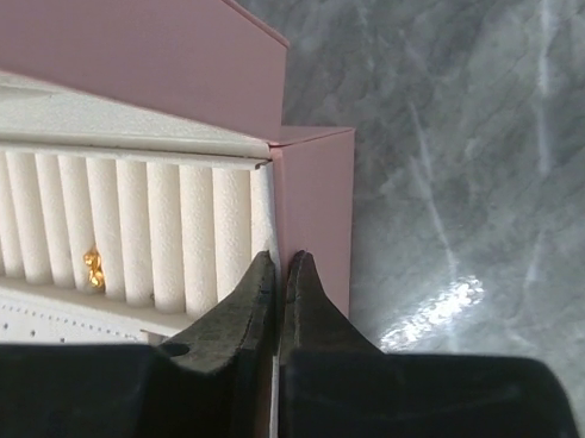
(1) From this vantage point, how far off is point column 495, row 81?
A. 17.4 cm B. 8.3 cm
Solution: A. 17.4 cm
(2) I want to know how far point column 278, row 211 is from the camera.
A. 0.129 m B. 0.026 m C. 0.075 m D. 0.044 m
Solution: A. 0.129 m
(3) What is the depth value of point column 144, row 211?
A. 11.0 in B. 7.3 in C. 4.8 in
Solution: B. 7.3 in
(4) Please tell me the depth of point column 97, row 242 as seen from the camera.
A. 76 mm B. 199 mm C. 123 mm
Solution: B. 199 mm
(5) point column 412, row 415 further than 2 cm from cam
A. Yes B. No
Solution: A. Yes
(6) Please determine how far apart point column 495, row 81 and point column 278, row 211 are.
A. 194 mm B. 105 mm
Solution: B. 105 mm
